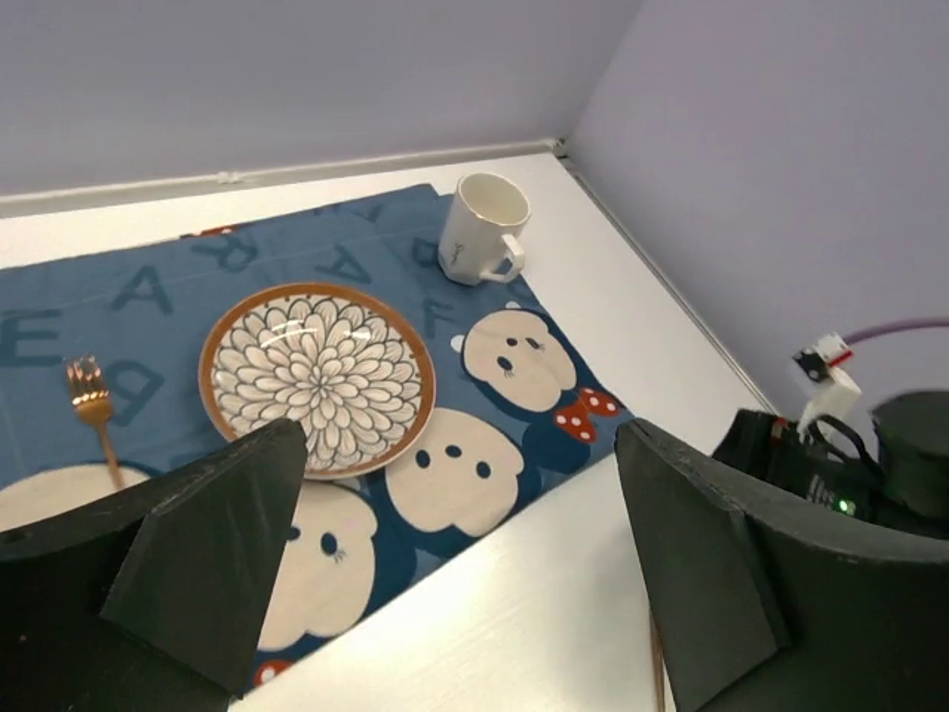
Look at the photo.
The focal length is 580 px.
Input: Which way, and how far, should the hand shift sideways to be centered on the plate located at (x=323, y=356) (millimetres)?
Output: 142 millimeters left.
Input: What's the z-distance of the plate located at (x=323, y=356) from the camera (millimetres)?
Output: 558 millimeters.
